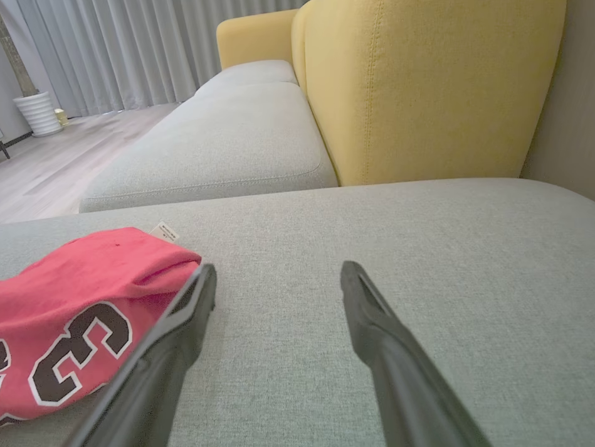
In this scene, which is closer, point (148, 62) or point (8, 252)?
point (8, 252)

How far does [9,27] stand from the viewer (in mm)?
2824

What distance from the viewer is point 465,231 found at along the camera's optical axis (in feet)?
1.082

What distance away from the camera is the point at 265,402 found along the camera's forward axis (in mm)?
187

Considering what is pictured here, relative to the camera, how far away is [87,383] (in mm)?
177

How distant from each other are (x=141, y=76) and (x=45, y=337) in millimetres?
4003

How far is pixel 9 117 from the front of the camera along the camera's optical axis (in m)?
2.721

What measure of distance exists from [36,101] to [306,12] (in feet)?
9.320

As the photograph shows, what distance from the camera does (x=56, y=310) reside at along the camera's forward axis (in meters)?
0.181

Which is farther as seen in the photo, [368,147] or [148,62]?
[148,62]

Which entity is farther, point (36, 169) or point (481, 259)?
point (36, 169)

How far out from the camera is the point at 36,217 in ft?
4.341

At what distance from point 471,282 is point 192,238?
0.281 meters

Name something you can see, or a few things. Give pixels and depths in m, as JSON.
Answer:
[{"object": "garment", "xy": [28, 336], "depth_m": 0.185}, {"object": "yellow backrest", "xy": [424, 85], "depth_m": 0.489}]

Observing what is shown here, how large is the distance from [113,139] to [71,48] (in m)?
1.760

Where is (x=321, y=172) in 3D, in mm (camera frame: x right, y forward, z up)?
(47, 646, 103)

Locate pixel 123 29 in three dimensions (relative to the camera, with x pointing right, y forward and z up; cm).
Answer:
(-182.7, 320.4, 204.0)

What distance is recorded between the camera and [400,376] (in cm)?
6.8
